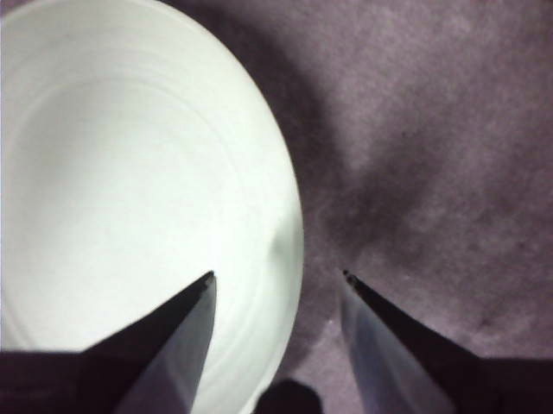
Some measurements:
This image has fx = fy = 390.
fingertip approach distance the green plate seen at 130,191 (centimeters) = 6
Fingers up or down in cam image for the green plate seen at 130,191 = up
the green plate seen at 130,191 lateral position vs fingertips (centimeters; count left as positive) = 7
